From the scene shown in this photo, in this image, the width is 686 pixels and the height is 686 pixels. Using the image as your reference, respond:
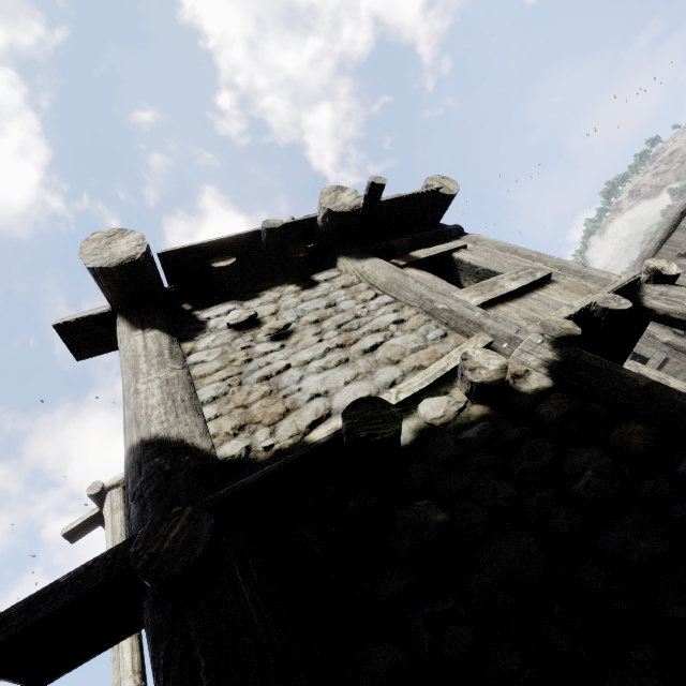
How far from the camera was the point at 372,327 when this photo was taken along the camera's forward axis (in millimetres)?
3223

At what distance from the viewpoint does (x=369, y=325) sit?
10.7 feet

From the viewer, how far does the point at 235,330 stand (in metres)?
3.34

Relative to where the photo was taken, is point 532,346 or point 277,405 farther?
point 532,346

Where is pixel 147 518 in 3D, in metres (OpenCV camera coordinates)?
(-0.94, 0.84, 1.65)

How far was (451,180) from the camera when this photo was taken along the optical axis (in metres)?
5.65

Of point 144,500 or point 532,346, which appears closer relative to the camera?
point 144,500

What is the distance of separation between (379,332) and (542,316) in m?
1.72

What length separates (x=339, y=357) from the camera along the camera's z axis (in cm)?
285

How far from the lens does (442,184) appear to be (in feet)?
18.1

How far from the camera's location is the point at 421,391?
92.3 inches

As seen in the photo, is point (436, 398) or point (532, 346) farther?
point (532, 346)

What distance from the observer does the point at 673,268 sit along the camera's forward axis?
12.1 feet

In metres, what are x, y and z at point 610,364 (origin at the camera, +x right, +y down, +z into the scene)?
(1.86, 0.15, 2.39)

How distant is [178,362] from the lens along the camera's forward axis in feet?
9.07

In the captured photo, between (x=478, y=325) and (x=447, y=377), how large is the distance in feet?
2.31

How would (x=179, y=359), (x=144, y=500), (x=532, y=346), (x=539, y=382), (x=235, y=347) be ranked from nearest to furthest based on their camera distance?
(x=144, y=500), (x=539, y=382), (x=532, y=346), (x=179, y=359), (x=235, y=347)

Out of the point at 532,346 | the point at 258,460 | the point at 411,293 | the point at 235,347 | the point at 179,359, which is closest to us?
the point at 258,460

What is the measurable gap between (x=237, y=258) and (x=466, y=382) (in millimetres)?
3195

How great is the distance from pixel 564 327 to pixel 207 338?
313 cm

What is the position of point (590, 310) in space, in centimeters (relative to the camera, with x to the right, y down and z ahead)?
(245, -32, 340)

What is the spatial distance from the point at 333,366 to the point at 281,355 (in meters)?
0.49

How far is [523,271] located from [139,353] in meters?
4.17
